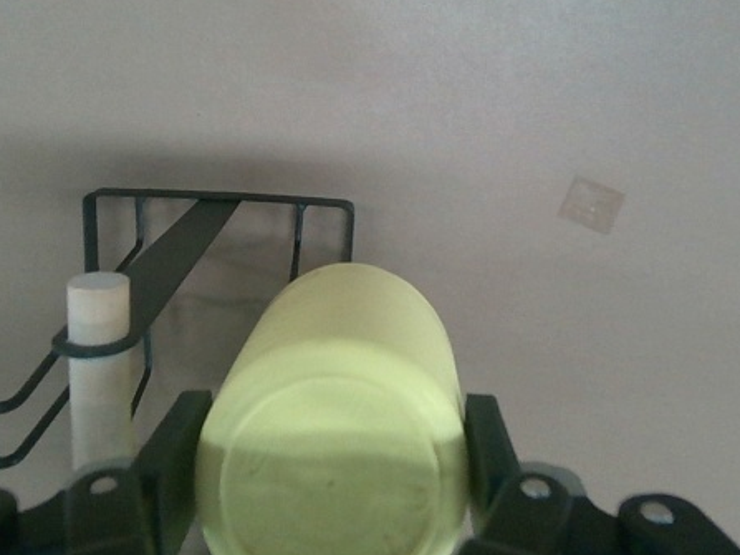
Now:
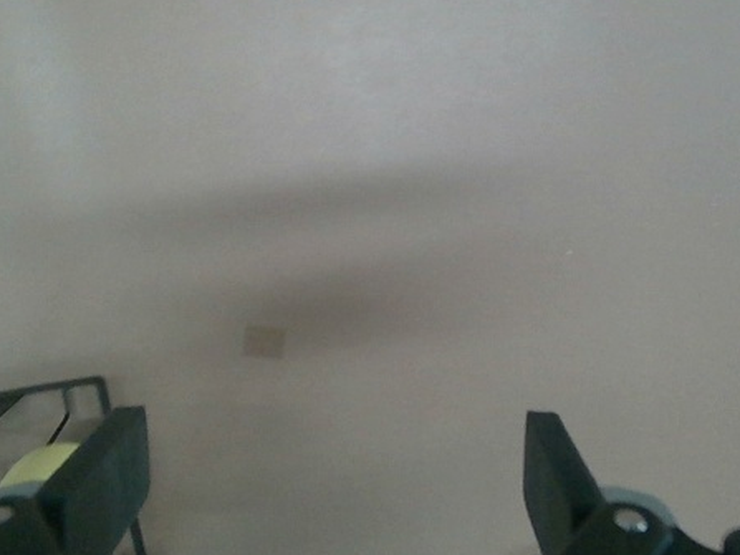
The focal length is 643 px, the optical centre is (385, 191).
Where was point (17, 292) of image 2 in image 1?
[267, 43]
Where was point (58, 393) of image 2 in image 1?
[285, 208]
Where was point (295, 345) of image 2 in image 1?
[632, 217]
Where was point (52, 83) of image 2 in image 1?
out of view
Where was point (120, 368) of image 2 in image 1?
[378, 196]
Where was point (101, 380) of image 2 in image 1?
[349, 205]
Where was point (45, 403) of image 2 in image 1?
[261, 220]
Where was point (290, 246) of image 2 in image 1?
[671, 73]
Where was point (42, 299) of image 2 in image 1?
[301, 62]
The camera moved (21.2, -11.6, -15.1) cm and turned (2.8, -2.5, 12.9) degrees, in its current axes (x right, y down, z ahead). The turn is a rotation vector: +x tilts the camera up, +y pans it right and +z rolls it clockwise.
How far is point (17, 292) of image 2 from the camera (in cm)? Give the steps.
Same point in image 1: (267, 43)
Lens distortion: small
Without the rotation = (267, 43) rotated by (-2.8, 2.5, -12.9) degrees = (271, 103)
Parallax in x = 271 - 17 = 254 px
Pixels from centre = 271 - 385 = -114 px
Depth = (focal length * move right - pixels from centre * move ahead) / parallax = (643 * 21.2 - (-114) * (-15.1)) / 254 = (13631.6 - 1721.4) / 254 = 11910.2 / 254 = 46.9 cm
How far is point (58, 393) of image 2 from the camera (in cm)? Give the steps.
Same point in image 1: (285, 208)
Lens distortion: small
Without the rotation = (285, 208) rotated by (-2.8, 2.5, -12.9) degrees = (323, 258)
Parallax in x = 323 - 58 = 265 px
Pixels from centre = 323 - 385 = -62 px
Depth = (focal length * move right - pixels from centre * move ahead) / parallax = (643 * 21.2 - (-62) * (-15.1)) / 265 = (13631.6 - 936.2) / 265 = 12695.4 / 265 = 47.9 cm
